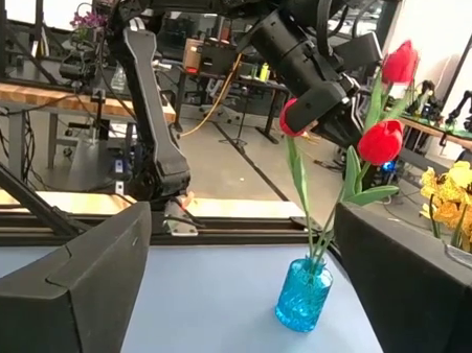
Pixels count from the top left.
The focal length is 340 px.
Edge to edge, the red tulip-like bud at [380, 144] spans 1.8 in.
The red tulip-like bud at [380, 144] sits 12.5 in from the camera.
